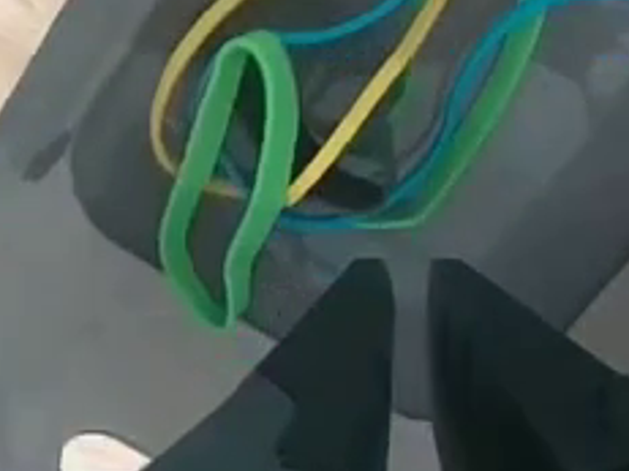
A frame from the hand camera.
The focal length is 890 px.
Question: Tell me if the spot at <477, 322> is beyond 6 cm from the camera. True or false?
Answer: True.

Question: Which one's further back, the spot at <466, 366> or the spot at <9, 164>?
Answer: The spot at <9, 164>.

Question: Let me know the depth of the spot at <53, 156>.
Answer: ~19.6 cm.

